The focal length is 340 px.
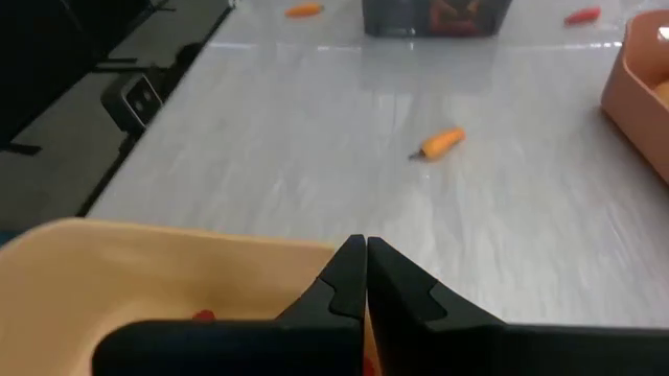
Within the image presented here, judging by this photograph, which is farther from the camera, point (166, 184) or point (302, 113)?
point (302, 113)

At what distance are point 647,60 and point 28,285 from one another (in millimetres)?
500

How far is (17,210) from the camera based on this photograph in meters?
1.40

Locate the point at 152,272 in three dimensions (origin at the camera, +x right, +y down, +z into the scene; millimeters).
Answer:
(-107, 48, 197)

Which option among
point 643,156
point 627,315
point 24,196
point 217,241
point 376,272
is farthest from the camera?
point 24,196

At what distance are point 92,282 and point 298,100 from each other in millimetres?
255

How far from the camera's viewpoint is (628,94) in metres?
0.29

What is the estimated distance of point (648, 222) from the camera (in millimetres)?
252

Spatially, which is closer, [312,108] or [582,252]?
[582,252]

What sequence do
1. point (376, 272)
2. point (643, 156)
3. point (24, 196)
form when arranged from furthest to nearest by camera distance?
1. point (24, 196)
2. point (643, 156)
3. point (376, 272)

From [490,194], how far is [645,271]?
0.11 m

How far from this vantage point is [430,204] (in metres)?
0.28

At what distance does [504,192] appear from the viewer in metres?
0.28

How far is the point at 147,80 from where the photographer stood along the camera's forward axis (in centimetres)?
35.7

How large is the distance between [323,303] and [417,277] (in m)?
0.02

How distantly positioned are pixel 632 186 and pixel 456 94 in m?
0.18

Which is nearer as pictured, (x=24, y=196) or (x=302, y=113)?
(x=302, y=113)

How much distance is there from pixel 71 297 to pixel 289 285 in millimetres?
126

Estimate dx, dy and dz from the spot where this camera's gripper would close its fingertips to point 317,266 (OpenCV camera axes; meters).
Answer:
(-0.019, 0.020, 0.062)

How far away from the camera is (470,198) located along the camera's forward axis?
0.28 meters

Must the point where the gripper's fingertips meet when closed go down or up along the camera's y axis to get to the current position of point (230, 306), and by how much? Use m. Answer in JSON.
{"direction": "down", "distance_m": 0.056}

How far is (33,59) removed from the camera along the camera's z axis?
5.932 feet

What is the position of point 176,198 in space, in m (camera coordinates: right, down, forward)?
(-0.137, 0.008, 0.293)

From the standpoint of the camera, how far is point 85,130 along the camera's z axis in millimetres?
1717

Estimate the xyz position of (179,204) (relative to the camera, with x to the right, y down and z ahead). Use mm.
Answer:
(-133, 12, 289)

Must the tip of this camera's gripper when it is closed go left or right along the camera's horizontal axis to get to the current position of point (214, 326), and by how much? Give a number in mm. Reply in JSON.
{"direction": "left", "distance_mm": 23}

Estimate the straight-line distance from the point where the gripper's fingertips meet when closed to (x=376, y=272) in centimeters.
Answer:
2.5
